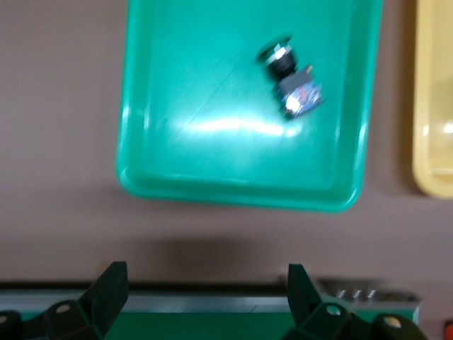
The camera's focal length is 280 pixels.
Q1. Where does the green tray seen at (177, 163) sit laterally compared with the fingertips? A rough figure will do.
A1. left by 0.04 m

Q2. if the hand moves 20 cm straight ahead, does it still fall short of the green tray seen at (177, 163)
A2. no

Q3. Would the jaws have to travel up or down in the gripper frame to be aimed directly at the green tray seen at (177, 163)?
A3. up

